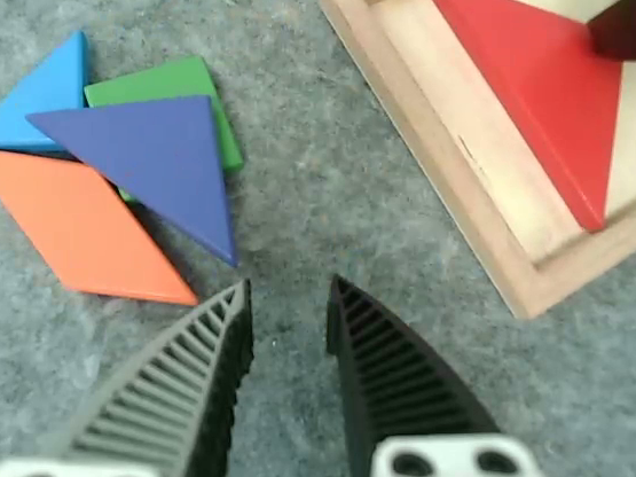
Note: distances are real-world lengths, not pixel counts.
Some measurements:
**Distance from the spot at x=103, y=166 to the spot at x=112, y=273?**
roughly 1.1 inches

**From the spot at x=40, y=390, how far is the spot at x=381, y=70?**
roughly 5.0 inches

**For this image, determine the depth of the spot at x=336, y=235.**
roughly 5.7 inches

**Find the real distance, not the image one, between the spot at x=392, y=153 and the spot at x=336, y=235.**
roughly 1.2 inches

